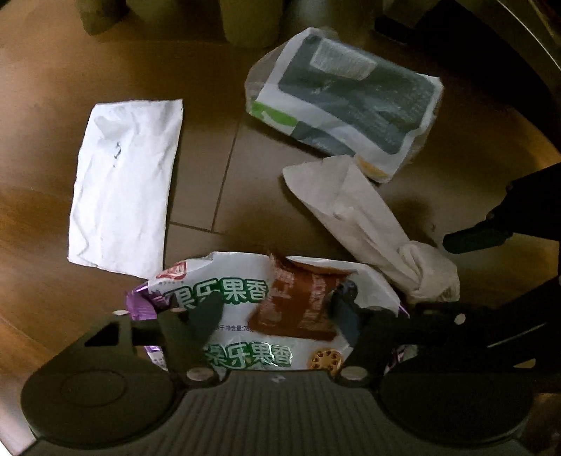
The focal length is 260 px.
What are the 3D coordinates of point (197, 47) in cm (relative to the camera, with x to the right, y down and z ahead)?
(-6.3, -14.5, 16.0)

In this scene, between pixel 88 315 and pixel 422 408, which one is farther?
pixel 88 315

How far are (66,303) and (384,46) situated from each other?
340 millimetres

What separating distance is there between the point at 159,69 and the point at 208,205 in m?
0.118

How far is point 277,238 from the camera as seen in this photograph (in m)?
0.167

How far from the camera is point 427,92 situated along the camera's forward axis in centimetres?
11.8

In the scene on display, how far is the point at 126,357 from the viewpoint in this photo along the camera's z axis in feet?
0.200

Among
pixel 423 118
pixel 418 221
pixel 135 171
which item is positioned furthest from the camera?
pixel 418 221

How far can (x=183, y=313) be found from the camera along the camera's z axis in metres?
0.095

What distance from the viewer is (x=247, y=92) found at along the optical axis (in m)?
0.145

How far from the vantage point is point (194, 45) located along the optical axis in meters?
0.159

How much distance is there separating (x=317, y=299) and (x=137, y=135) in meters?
0.156

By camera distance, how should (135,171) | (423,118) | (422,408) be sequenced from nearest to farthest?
(422,408), (423,118), (135,171)

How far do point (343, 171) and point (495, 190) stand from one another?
167mm

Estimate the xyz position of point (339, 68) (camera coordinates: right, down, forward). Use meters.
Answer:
(0.033, -0.089, 0.118)

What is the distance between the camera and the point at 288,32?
0.546 feet

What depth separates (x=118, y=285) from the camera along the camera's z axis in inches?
6.21

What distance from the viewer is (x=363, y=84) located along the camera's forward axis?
0.419 ft

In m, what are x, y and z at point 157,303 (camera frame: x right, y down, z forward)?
(-0.068, 0.039, 0.132)

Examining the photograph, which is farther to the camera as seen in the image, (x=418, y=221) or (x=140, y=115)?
(x=418, y=221)

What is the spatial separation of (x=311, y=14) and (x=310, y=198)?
0.553ft

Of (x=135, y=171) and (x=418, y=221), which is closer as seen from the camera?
(x=135, y=171)

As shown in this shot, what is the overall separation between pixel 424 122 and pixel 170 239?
0.179m
